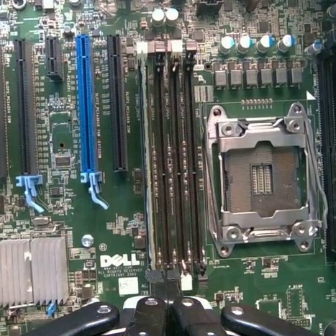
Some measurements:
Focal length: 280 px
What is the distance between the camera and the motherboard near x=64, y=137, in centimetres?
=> Looks like 18.9 centimetres.
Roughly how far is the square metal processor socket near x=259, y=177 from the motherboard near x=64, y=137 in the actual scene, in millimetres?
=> My estimate is 136 millimetres.
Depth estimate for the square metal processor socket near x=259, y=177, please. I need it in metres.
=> It's roughly 0.198 metres from the lens.
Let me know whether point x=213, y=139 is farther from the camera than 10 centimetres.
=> Yep.
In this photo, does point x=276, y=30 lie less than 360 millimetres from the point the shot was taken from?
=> Yep.
